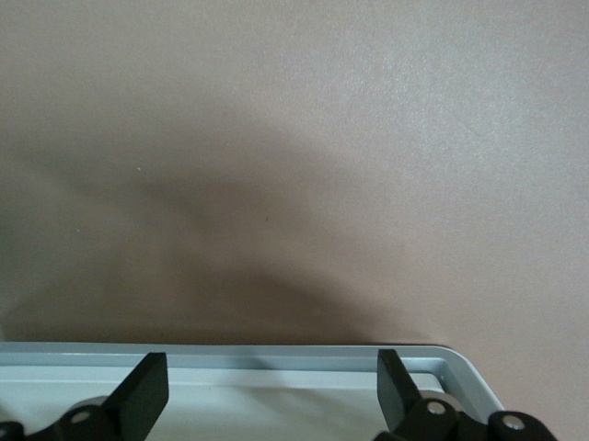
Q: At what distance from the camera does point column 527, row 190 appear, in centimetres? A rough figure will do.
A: about 17cm
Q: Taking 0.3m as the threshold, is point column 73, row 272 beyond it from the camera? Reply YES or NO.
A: NO
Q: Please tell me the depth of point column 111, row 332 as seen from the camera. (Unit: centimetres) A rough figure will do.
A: about 21cm
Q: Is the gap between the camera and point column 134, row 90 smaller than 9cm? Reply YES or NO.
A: NO
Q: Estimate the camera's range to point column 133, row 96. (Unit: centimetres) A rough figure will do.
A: about 17cm
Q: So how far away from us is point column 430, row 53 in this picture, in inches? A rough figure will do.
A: about 6in
